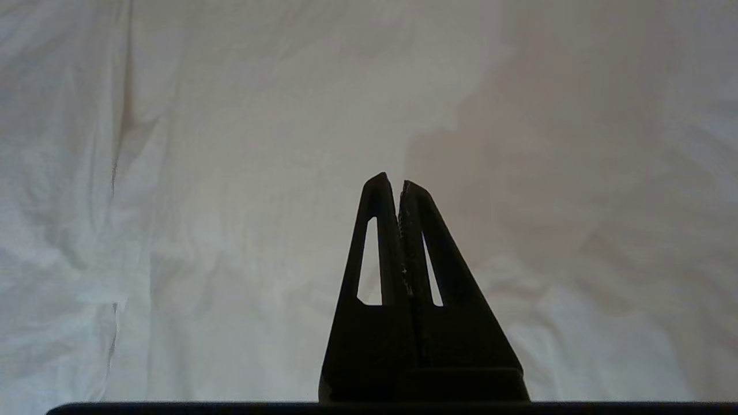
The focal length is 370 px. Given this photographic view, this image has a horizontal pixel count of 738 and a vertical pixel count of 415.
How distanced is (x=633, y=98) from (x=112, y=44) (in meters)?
0.57

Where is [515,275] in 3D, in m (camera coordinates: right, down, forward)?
(0.099, 0.045, 0.255)

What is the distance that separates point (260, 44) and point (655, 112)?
34.7 cm

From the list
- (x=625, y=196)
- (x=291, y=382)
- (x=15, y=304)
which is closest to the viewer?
(x=625, y=196)

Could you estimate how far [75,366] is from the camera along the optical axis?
392 mm

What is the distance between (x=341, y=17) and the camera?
34.8cm

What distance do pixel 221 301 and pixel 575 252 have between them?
0.976ft

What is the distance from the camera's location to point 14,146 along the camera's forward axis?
43.4cm

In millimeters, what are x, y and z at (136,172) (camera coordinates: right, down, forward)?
(-265, -42, 416)

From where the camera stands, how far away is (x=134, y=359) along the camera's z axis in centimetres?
37.0

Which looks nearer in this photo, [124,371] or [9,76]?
[124,371]

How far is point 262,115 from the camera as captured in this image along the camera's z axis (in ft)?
1.20

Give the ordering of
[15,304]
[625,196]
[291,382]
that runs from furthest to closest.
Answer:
[15,304]
[291,382]
[625,196]

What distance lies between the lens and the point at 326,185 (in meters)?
0.32

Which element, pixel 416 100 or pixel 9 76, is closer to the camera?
pixel 416 100

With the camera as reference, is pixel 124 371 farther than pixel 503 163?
Yes

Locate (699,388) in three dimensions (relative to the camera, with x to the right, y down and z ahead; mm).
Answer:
(188, 103, 211)

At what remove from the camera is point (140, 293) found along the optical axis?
38.0 centimetres

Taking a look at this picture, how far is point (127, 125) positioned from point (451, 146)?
38.6 centimetres

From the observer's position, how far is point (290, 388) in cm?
30.3

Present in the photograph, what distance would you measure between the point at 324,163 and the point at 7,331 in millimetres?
412

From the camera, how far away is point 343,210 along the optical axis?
311mm

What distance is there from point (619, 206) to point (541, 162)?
5.5 centimetres
